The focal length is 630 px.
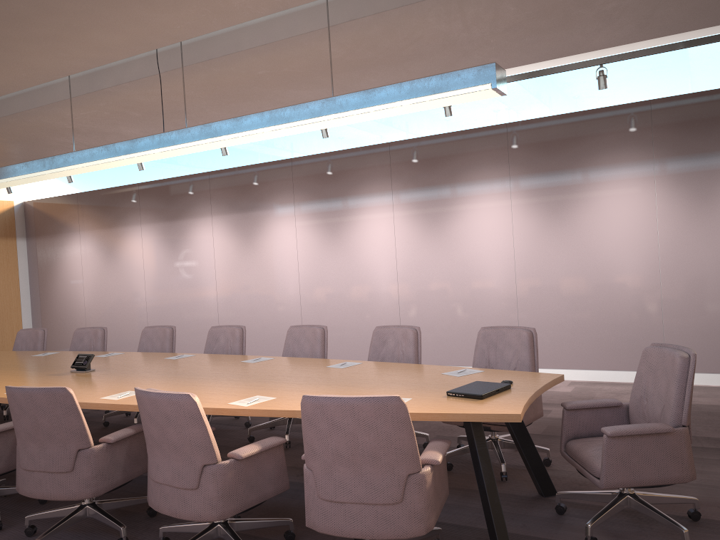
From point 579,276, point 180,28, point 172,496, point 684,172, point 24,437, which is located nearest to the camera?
point 172,496

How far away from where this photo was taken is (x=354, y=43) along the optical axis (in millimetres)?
4582

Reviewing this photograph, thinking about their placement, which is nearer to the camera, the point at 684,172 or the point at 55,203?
the point at 684,172

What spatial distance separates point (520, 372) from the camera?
158 inches

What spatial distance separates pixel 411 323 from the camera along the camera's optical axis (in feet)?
26.9

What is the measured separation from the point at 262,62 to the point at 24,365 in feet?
11.6

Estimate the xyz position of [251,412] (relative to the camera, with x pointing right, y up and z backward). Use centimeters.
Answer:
(-59, -78, -345)

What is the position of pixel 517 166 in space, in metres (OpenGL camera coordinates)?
(1.85, 1.22, -7.44)

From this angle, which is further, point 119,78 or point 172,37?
point 119,78

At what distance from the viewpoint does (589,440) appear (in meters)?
3.52

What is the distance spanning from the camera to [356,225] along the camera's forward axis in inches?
336

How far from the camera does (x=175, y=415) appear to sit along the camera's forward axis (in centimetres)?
301

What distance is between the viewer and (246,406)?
11.5 feet

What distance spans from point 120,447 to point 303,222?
5.62 metres

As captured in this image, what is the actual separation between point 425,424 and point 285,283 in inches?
157

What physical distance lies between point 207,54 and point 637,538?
13.9 ft

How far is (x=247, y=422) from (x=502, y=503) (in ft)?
9.53

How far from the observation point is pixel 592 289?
7.09m

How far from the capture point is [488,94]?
3.50 m

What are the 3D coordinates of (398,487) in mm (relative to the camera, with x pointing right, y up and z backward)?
(163, -929, -2697)

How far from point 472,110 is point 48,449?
20.7ft

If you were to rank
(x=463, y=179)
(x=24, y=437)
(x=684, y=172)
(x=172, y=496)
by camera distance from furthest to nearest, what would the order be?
(x=463, y=179) → (x=684, y=172) → (x=24, y=437) → (x=172, y=496)

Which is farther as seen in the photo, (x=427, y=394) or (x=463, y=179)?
(x=463, y=179)
